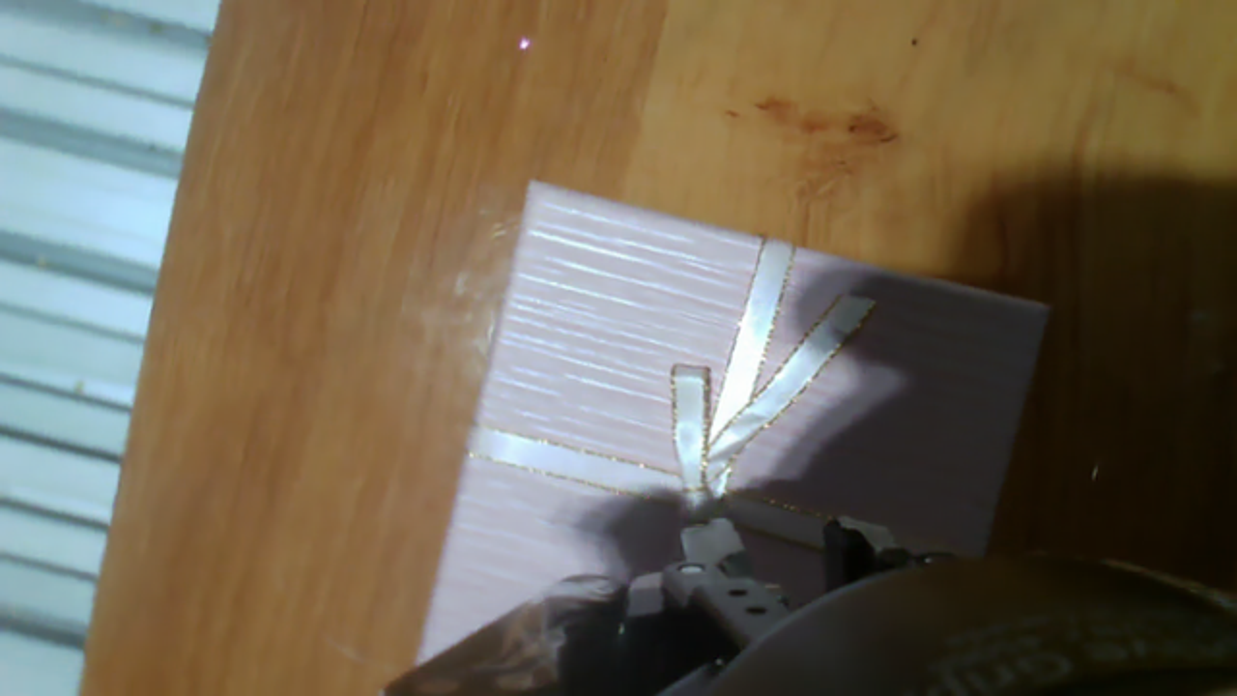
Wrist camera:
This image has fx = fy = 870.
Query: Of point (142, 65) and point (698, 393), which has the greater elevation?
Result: point (698, 393)
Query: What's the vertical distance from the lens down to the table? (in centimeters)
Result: 32.4 centimeters
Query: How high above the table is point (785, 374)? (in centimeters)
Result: 7.8 centimeters
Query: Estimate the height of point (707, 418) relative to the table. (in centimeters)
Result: 7.7 centimeters
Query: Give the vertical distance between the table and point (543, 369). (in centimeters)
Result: 7.6 centimeters
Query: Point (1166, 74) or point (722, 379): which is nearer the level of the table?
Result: point (1166, 74)
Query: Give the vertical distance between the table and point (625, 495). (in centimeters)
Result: 7.6 centimeters
